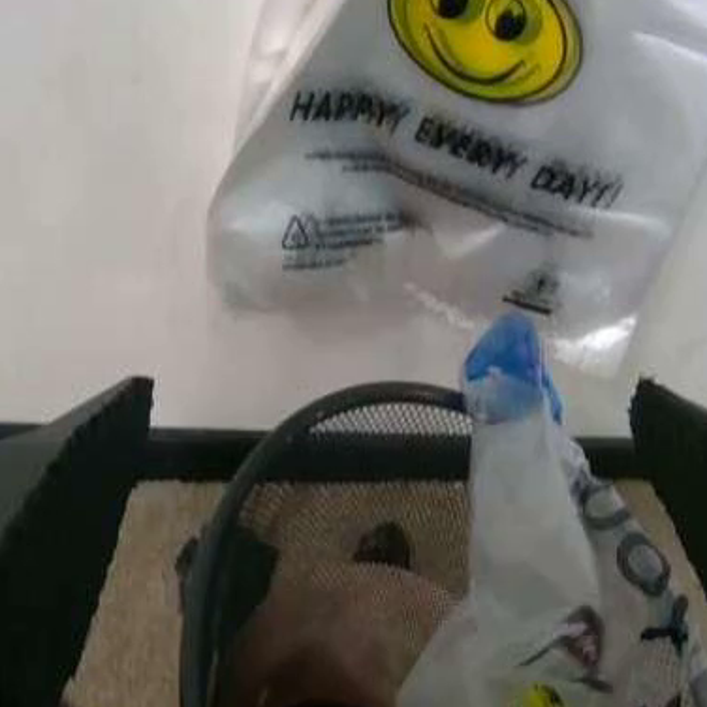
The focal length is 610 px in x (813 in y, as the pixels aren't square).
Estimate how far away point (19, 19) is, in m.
0.343
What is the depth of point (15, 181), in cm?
39.4
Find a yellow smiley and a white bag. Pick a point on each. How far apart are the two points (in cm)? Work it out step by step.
Yellow smiley: at (486, 27), depth ~ 36.5 cm
White bag: at (482, 126), depth ~ 39.3 cm
Difference across the image ~ 3.6 cm
Depth difference = 39.3 - 36.5 = 2.8 cm
Distance = sqrt(difference across the image**2 + depth difference**2) = sqrt(3.6**2 + 2.8**2) = 4.6 cm
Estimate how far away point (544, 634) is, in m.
0.259
